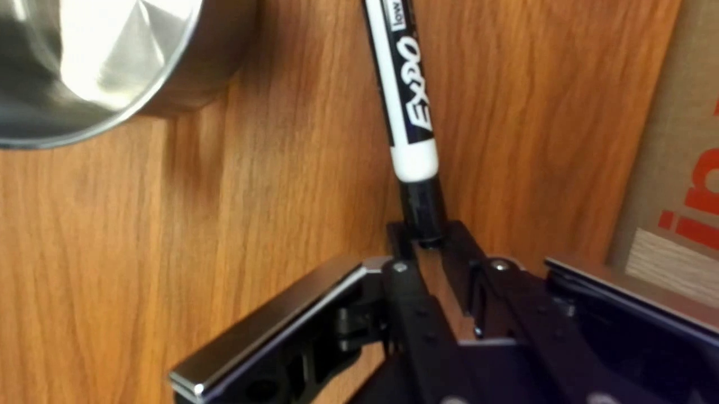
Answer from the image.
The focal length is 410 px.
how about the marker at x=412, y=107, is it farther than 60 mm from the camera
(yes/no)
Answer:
yes
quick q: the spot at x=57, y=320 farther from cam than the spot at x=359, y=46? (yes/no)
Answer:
yes
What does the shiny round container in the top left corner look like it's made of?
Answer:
Metal, perhaps stainless steel.
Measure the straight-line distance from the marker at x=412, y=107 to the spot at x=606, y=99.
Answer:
approximately 81 mm
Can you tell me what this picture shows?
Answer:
A black gripper is at the capped end of an Expo marker on a wood-grain surface, with a shiny metal container and part of a cardboard box nearby.
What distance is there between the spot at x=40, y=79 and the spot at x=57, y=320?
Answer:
approximately 104 mm
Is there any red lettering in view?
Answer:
Yes, on the right side.
